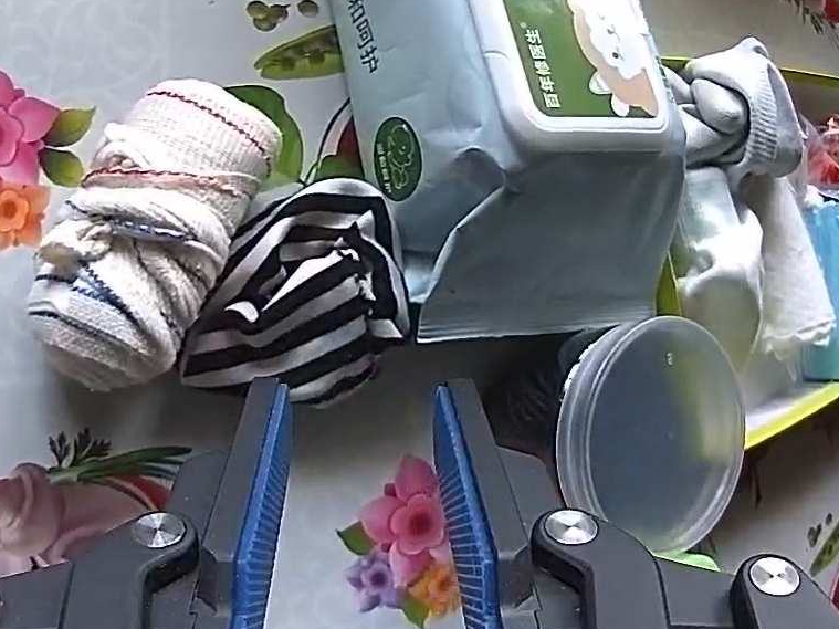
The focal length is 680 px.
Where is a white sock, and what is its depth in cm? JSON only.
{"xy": [129, 265], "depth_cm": 15.2}
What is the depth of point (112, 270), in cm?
15.0
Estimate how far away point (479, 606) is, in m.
0.074
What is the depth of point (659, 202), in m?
0.203
